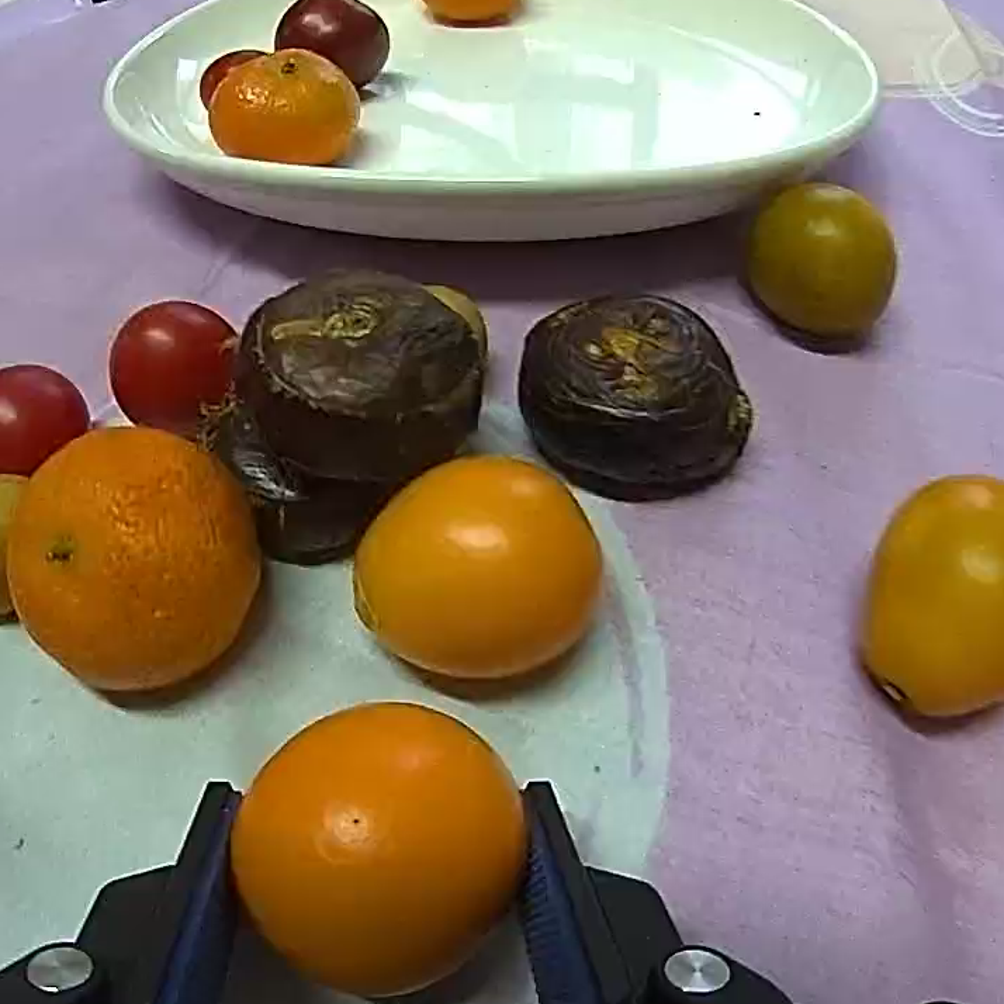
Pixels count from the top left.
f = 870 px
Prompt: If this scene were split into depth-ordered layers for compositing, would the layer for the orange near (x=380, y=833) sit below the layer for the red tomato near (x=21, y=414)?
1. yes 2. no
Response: 2. no

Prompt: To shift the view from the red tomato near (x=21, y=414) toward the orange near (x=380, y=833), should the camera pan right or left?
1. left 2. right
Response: 2. right

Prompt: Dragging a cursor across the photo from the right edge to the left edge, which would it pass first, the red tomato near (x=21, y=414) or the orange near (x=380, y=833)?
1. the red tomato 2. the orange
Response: 2. the orange

